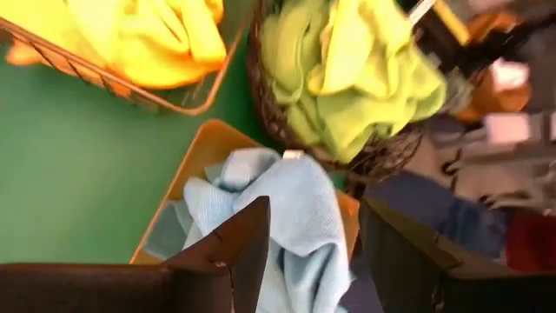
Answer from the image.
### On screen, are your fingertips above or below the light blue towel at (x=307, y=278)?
The fingertips appear above the light blue towel at (x=307, y=278) in the frame.

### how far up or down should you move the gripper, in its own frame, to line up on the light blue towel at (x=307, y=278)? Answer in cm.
The gripper should go 12.5 centimeters down.

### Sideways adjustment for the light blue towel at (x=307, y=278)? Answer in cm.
Maybe 1.3 centimeters to the right.

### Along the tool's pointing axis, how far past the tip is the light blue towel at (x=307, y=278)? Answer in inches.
It's 3.8 inches.

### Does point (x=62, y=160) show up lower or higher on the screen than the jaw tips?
Point (x=62, y=160) is higher in the photo.

